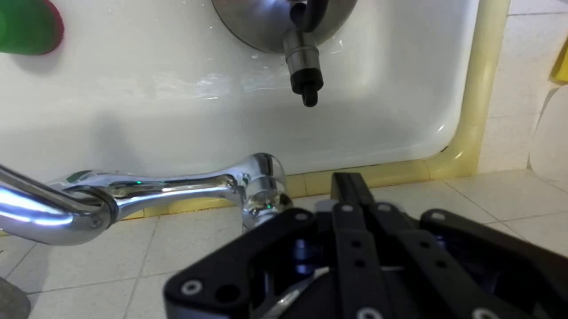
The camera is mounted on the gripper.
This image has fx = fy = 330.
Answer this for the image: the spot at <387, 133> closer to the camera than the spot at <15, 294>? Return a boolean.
False
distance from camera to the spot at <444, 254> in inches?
3.7 inches.
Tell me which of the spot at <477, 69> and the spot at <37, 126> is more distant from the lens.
The spot at <37, 126>.
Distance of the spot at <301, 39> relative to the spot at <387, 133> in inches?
7.3 inches.
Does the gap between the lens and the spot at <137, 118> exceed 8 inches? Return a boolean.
True
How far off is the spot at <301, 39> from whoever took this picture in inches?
14.1 inches.
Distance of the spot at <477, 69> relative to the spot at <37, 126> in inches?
22.4 inches.
